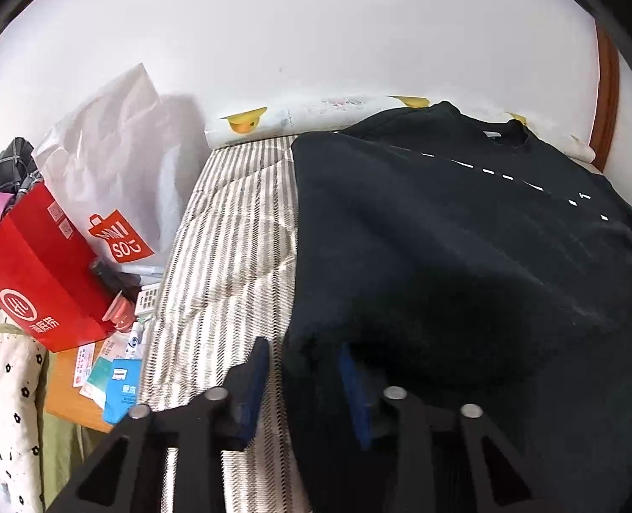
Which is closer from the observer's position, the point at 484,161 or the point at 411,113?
the point at 484,161

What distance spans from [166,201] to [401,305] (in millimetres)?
321

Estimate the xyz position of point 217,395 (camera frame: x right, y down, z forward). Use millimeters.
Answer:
(-33, 46, 74)

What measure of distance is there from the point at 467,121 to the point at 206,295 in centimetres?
38.2

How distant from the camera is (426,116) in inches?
10.77

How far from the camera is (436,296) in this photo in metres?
0.12

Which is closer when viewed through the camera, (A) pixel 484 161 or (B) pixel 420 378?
(B) pixel 420 378

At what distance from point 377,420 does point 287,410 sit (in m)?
0.05

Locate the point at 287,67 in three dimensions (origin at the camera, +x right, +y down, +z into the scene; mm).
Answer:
(-37, -272, 298)

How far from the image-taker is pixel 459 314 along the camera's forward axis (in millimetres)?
110

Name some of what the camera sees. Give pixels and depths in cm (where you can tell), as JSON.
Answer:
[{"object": "white shopping bag", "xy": [114, 170], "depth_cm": 23.5}, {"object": "striped mattress", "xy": [232, 254], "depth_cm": 17.5}, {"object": "red bag", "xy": [41, 276]}, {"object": "cluttered wooden side table", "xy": [70, 390]}]

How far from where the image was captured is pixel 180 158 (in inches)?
12.00

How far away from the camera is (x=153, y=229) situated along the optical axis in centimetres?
30.4

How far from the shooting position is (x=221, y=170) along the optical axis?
0.27 metres

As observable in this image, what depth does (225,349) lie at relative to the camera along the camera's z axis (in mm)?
127

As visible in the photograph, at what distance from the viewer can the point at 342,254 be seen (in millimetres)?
147

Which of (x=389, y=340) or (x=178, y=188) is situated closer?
(x=389, y=340)

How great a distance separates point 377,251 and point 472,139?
26.5 centimetres
